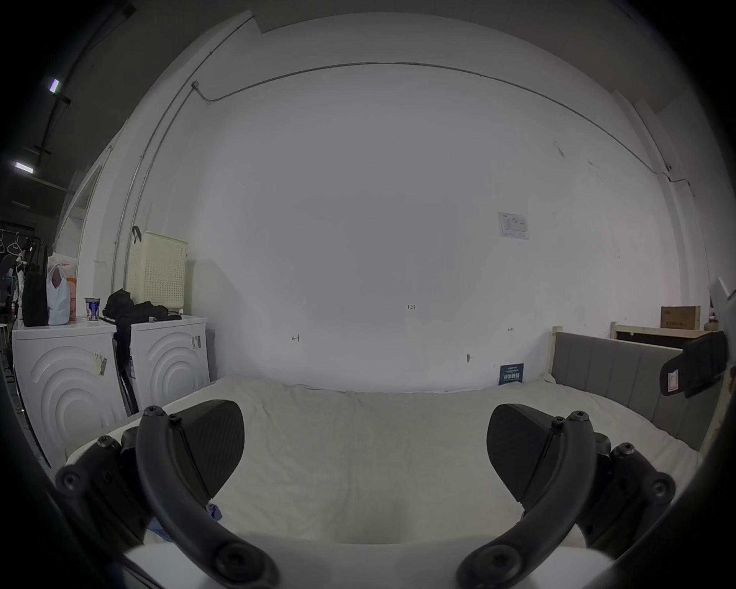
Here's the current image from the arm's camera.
- Estimate the true distance between the surface at (x=467, y=348) and the surface at (x=467, y=385). Report lengths in cm.
- 22.4cm
- What's the depth of the surface at (x=467, y=385) in this frame, in cm?
- 111.1cm
- Work out how far the surface at (x=248, y=224) is from the camera's viewpoint. Report lengths in cm.
- 124.0cm
- The surface at (x=467, y=348) vs the surface at (x=217, y=143): is the first one farther from the camera? (Y/N)
- N
- Depth of the surface at (x=369, y=161) from the viewer, in cm?
- 119.4cm
- For this image, determine the depth of the surface at (x=360, y=335). Report lengths in cm.
- 116.4cm
